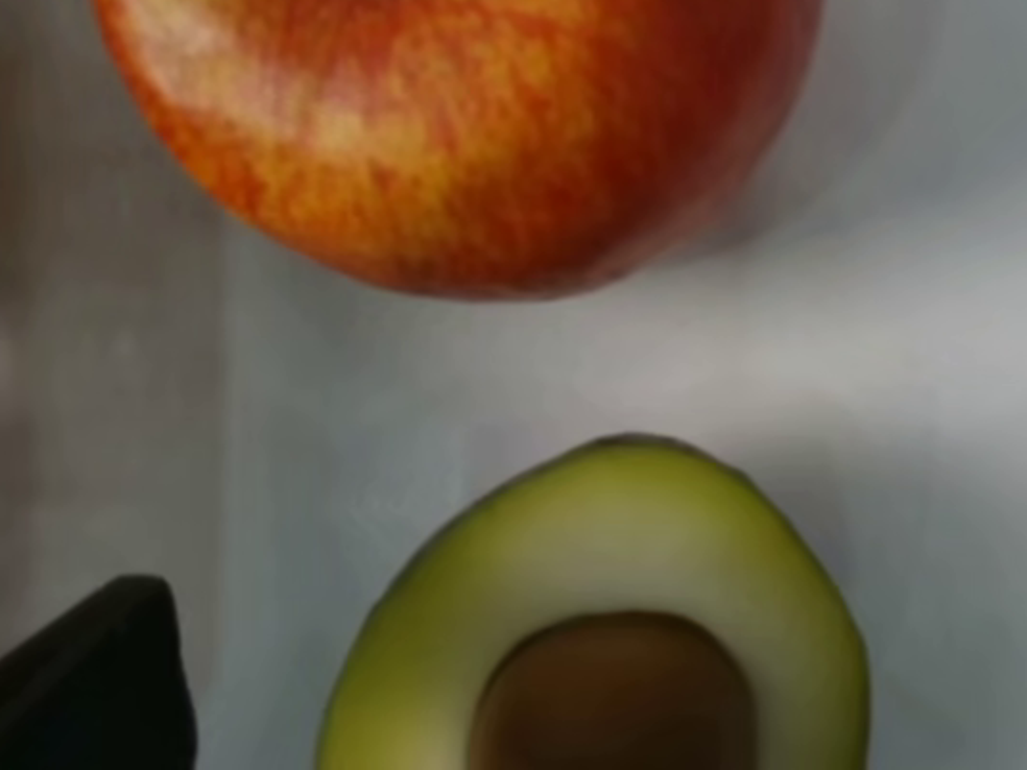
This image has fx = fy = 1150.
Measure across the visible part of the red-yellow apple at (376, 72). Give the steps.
Real span: about 7.0 cm
Opposite edges: (121, 72), (803, 72)
Apparent span = 803 - 121 = 682 px
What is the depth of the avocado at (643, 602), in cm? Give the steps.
Real span: about 5.3 cm
Opposite edges: (379, 602), (843, 602)
Apparent span = 843 - 379 = 464 px
Depth = focal length * real span / apparent span = 1150 * 5.3 / 464 = 13.1 cm
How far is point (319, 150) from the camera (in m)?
0.107
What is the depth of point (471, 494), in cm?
17.3
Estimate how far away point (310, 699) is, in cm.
17.5
